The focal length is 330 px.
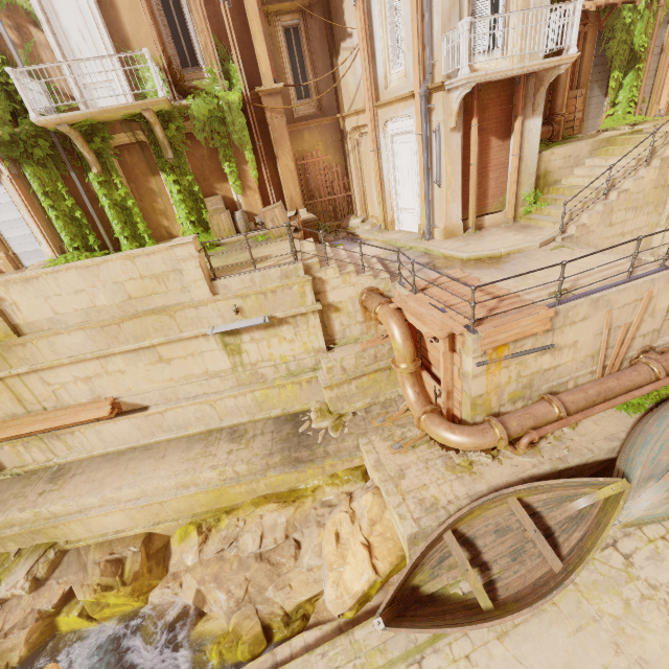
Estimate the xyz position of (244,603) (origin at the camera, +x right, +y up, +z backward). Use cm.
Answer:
(-226, -674, -838)

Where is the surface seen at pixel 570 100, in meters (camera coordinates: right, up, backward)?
(9.55, 9.47, -13.55)

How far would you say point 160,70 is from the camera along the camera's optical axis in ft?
35.6

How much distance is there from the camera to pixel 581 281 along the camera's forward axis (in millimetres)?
7836

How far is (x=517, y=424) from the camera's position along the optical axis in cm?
726

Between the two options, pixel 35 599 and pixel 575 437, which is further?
pixel 35 599

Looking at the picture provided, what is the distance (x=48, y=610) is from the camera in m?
8.66

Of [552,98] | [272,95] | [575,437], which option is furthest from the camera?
[552,98]

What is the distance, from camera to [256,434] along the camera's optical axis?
10102mm

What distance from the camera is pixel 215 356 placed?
974 cm

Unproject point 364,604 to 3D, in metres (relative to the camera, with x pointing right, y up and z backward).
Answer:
(0.68, -6.21, -7.68)

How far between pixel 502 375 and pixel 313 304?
5.01m

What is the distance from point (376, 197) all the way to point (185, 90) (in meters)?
7.61

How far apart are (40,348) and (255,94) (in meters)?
10.6

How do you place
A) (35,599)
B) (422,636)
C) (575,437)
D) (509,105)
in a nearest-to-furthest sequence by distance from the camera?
(422,636) < (575,437) < (35,599) < (509,105)

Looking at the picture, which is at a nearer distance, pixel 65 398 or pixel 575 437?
pixel 575 437

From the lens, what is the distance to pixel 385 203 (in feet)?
45.4

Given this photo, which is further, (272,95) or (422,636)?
(272,95)

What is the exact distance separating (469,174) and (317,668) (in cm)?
1386

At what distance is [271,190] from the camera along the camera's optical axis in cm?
1336

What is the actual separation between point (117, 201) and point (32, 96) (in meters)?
3.20

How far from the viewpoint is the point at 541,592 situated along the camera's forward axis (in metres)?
6.18

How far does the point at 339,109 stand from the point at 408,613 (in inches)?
658
